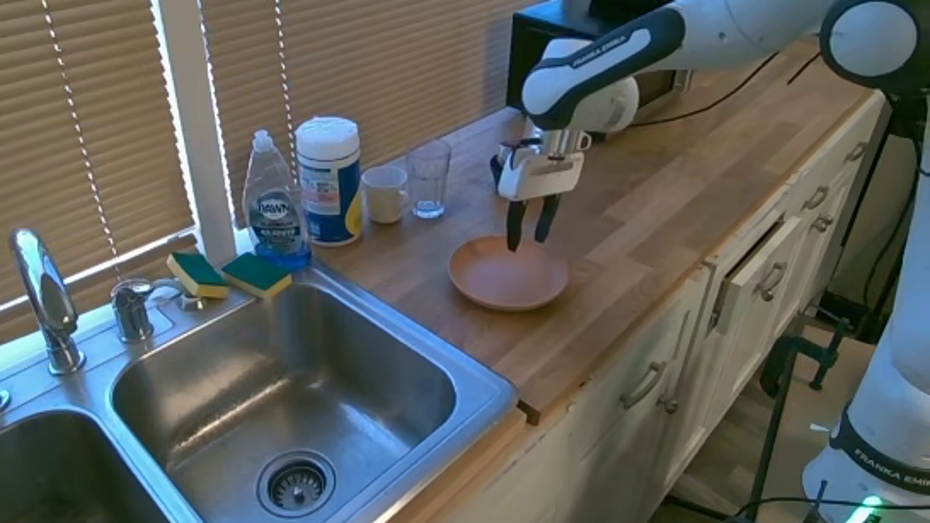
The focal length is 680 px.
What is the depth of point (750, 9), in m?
0.746
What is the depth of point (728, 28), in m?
0.771
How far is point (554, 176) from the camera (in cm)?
112.3
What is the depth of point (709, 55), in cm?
79.9
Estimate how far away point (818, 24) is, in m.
0.732
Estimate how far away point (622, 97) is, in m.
0.966
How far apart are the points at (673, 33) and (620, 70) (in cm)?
7.6
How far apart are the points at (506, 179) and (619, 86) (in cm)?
21.4
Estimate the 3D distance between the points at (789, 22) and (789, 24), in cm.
0.3
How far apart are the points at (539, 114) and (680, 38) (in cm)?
21.1
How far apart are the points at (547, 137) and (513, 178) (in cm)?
8.7
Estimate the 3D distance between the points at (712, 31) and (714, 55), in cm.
3.0
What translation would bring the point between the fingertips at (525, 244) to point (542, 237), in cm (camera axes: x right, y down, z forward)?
3.4, -1.0, 2.2
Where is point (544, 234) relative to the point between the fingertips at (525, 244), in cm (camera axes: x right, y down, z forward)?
3.6, -1.7, 1.8
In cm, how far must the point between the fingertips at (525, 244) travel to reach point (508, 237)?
5.4
